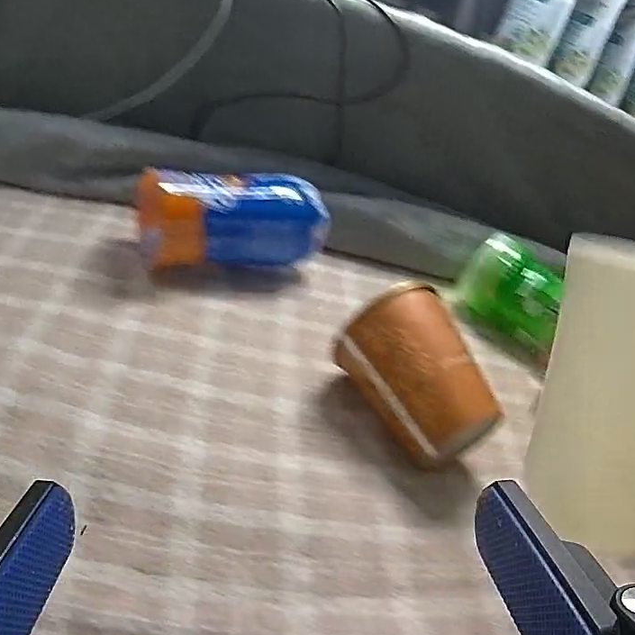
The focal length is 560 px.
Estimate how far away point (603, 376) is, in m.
0.141
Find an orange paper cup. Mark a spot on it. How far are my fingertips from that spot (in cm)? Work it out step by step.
Where the fingertips would meet: pixel (273, 479), depth ≈ 13.1 cm
Orange paper cup: pixel (416, 370), depth ≈ 27.8 cm
Ahead = object depth − fingertip depth = 27.8 − 13.1 = 14.7 cm
Right of the fingertips ≈ 7.3 cm
Down from the fingertips ≈ -1.6 cm
Straight-line distance = √(ahead² + right² + down²) = √(14.7² + 7.3² + (-1.6)²) = 16.5 cm
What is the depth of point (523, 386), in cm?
38.1
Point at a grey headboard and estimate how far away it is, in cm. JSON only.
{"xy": [285, 42], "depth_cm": 39.8}
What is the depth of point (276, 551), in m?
0.229
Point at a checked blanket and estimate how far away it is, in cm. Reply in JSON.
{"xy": [16, 411], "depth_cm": 24.6}
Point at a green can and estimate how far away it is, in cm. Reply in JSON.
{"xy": [510, 285], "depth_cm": 39.8}
